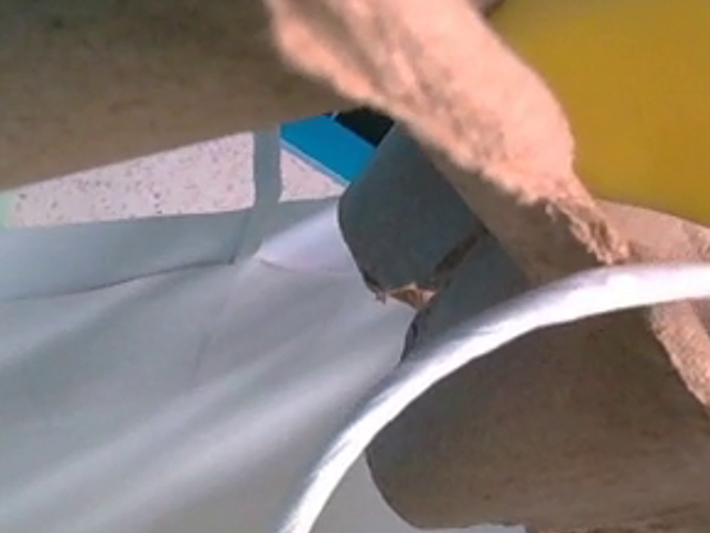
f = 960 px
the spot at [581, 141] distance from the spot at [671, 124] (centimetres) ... 1.0
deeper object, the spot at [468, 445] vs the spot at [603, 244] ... spot at [468, 445]
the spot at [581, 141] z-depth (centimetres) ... 8.7
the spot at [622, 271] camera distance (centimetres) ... 7.5
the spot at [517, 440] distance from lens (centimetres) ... 9.8
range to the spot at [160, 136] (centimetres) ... 6.7
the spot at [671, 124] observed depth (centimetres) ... 7.9
